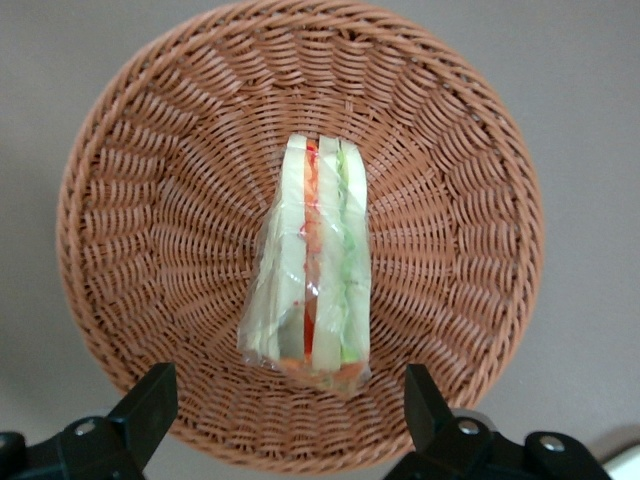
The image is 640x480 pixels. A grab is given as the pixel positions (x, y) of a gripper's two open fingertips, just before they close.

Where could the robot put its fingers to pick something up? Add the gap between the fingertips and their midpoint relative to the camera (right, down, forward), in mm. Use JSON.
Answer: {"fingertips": [[246, 278], [386, 288]], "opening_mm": 75, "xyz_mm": [-3, 20, 206]}

